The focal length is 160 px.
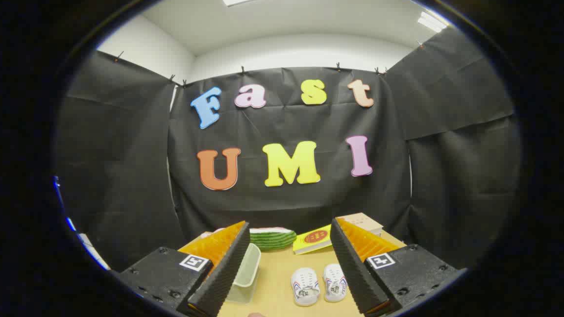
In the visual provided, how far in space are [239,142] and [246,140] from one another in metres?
0.054

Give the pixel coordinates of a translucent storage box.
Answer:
(246,274)

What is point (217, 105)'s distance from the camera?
1.087 metres

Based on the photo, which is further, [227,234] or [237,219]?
[237,219]

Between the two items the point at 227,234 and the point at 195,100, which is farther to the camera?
the point at 195,100

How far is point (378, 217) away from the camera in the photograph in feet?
3.032

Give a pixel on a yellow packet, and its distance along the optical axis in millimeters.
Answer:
(312,239), 695 millimeters

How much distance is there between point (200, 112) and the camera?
3.555ft

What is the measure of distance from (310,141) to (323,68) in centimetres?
76.1

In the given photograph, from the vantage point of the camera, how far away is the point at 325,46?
1149mm

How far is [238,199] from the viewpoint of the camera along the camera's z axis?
0.972 meters

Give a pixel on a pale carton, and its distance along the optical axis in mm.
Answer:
(363, 222), 707 mm

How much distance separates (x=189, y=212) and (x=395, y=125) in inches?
68.35

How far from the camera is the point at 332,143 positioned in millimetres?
1009

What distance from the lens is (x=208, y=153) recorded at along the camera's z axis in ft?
3.366

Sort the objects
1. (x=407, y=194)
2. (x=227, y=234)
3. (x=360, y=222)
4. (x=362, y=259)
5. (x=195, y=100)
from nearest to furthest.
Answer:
1. (x=362, y=259)
2. (x=227, y=234)
3. (x=360, y=222)
4. (x=407, y=194)
5. (x=195, y=100)

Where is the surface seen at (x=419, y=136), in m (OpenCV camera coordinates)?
(0.972, -0.178, 0.788)

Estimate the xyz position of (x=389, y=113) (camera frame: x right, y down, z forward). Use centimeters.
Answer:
(82.6, -40.2, 95.8)

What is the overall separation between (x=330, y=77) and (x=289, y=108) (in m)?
0.481

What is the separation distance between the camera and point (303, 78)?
108.0 cm
